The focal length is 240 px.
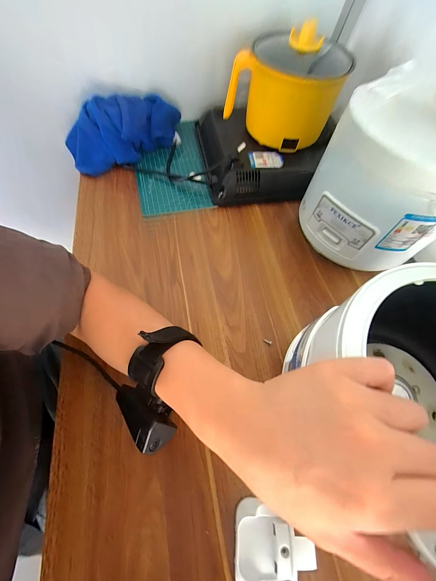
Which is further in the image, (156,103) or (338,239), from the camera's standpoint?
(156,103)

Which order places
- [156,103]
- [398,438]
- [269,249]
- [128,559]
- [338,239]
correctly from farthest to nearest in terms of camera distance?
[156,103] → [269,249] → [338,239] → [128,559] → [398,438]

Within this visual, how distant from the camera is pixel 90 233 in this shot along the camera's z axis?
0.436 m

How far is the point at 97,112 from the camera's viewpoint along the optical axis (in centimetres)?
46.1

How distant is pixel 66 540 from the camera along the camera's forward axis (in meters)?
0.243

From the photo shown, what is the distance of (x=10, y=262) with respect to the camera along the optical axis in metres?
0.207

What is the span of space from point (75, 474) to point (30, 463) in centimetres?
4.7

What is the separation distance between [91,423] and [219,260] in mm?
294

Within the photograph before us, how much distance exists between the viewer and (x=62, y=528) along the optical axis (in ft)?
0.813

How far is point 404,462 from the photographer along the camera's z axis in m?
0.123

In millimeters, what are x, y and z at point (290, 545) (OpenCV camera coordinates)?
(73, 256, 241)

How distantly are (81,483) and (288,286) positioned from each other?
37.4cm

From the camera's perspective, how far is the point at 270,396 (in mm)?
167

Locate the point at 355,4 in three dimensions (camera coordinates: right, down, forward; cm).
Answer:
(27.1, -56.3, 47.2)

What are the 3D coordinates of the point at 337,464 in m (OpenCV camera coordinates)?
(0.062, 0.090, 0.124)

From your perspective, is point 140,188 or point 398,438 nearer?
point 398,438

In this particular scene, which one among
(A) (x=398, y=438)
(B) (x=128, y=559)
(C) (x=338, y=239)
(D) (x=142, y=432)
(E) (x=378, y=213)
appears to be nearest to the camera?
(A) (x=398, y=438)

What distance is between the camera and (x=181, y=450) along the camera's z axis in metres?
0.280

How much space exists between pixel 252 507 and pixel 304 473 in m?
0.187

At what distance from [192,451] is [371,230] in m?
0.363

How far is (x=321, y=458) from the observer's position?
12.9cm

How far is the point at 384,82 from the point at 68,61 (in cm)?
66.5

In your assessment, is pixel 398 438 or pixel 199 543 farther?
pixel 199 543
